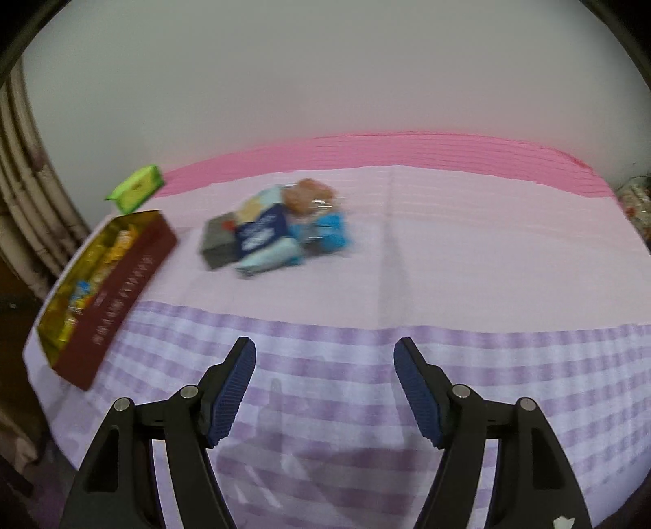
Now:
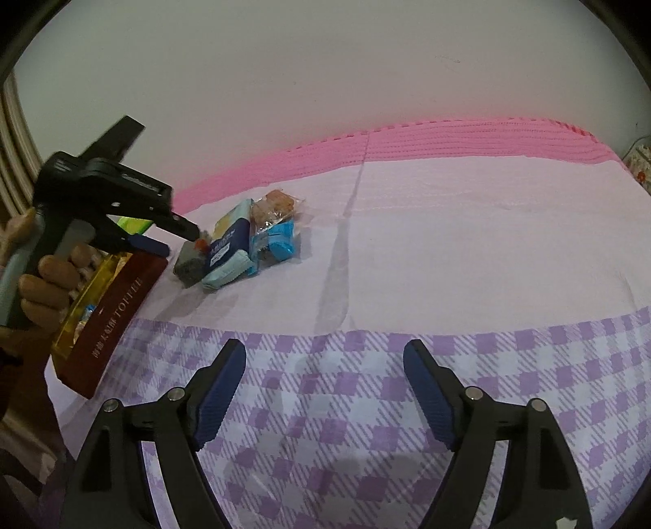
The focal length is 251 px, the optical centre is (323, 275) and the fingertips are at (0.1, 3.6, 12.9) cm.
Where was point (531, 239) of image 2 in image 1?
[540, 259]
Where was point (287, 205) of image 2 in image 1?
[327, 197]
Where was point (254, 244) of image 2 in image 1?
[299, 232]
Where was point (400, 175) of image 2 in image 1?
[430, 184]
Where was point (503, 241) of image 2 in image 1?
[519, 257]
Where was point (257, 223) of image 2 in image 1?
[297, 211]
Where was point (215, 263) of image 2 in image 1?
[253, 248]
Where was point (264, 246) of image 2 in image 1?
[316, 236]
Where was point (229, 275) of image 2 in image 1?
[272, 262]
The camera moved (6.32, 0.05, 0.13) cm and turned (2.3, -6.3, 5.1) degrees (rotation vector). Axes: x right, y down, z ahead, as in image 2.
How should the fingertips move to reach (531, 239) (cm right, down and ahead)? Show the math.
Same point in image 1: (540, 259)
Lens distortion: too large to triangulate
Depth ≈ 14.6 cm
Right of the camera ≈ 16.6 cm
Down from the camera ≈ -2.9 cm
Offset = (right, down, depth) - fingertips = (16.6, -2.9, 14.6) - (0.1, 3.6, 12.9) = (16.5, -6.5, 1.7) cm
Between the fingers? no
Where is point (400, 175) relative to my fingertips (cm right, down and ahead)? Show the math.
Same point in image 1: (430, 184)
Lens distortion: too large to triangulate
Depth ≈ 26.1 cm
Right of the camera ≈ 8.8 cm
Down from the camera ≈ -11.4 cm
Offset = (right, down, depth) - fingertips = (8.8, -11.4, 26.1) - (0.1, 3.6, 12.9) = (8.7, -15.0, 13.2) cm
Between the fingers? no
